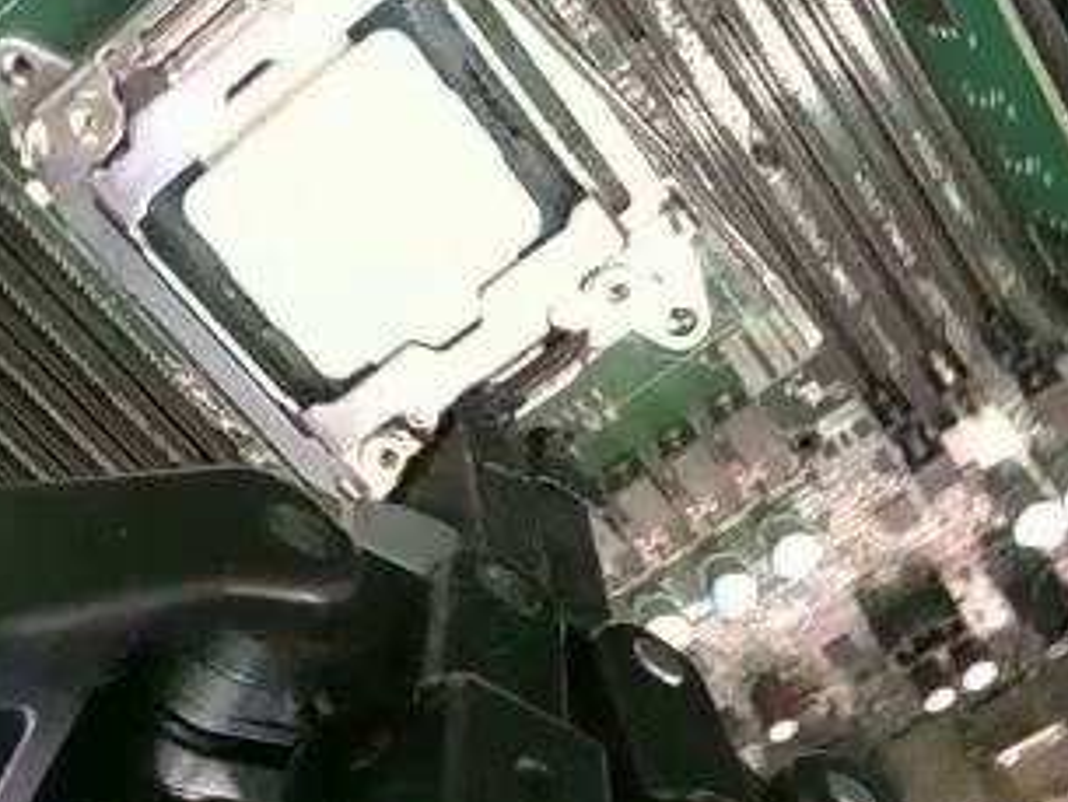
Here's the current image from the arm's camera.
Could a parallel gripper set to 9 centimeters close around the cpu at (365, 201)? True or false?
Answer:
true
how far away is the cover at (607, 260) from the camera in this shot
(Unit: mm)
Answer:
around 215 millimeters
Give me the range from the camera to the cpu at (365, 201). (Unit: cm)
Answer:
around 20.6 centimeters
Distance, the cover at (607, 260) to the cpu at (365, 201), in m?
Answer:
around 0.039 meters
